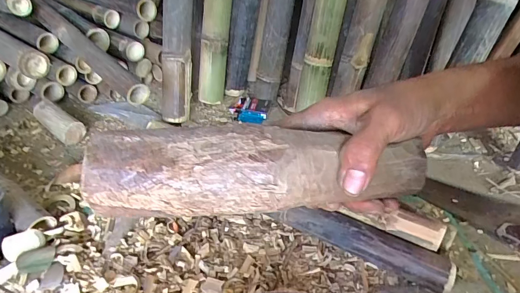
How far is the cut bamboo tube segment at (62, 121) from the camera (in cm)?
87.4
